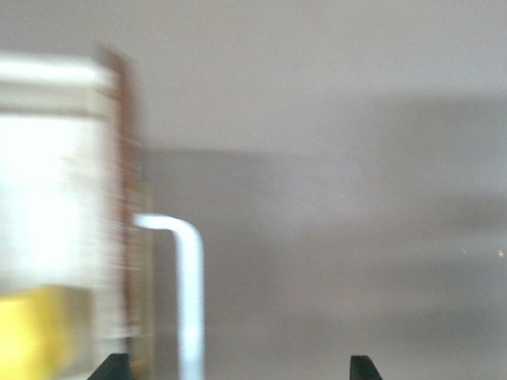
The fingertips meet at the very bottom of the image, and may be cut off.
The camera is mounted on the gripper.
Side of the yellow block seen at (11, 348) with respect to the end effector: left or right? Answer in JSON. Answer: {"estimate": "left"}
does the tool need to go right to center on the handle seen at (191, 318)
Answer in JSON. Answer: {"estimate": false}
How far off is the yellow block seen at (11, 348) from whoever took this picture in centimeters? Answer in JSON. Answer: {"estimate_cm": 21.1}
